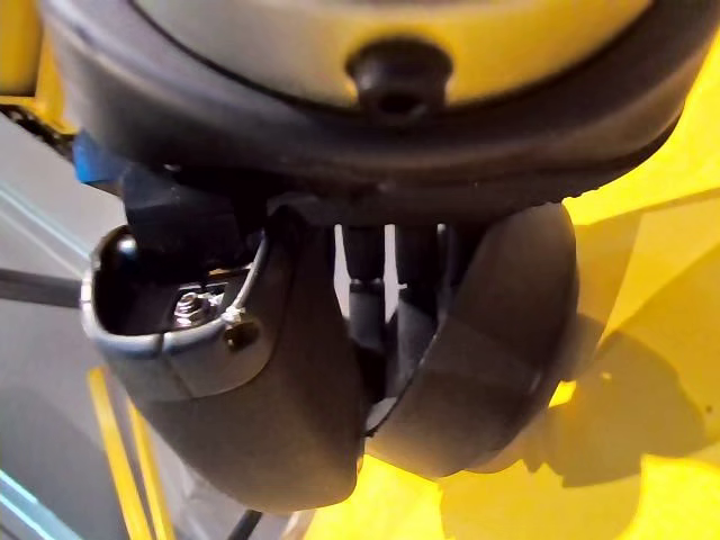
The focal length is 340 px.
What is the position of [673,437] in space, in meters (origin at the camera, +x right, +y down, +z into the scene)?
(0.080, 0.043, 0.088)

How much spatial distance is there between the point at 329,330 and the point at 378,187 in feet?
0.10

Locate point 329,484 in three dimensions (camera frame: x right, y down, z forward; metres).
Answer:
(-0.009, 0.050, 0.080)

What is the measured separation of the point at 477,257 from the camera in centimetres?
8.4

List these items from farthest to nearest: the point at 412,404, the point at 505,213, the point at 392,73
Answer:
the point at 412,404 > the point at 505,213 > the point at 392,73

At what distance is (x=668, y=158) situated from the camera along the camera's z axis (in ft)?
0.38

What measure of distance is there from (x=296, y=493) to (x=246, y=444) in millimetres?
21

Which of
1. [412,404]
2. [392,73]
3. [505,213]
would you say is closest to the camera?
[392,73]

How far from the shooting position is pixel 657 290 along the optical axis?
0.346 feet

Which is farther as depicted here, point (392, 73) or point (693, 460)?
point (693, 460)

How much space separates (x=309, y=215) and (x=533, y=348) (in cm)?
7.0

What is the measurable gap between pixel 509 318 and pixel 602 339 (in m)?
0.05

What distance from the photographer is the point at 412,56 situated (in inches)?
1.72

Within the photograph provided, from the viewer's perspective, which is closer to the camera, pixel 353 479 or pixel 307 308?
pixel 307 308

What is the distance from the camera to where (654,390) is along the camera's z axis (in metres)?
0.10

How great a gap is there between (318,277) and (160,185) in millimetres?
30

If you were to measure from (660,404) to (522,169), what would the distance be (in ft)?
0.28

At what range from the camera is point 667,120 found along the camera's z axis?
0.06 metres

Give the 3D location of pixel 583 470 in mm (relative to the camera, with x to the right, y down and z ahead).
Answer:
(65, 59, 101)

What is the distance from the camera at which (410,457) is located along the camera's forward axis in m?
0.10

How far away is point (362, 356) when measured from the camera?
10.5 centimetres

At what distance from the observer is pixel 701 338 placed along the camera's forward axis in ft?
0.31
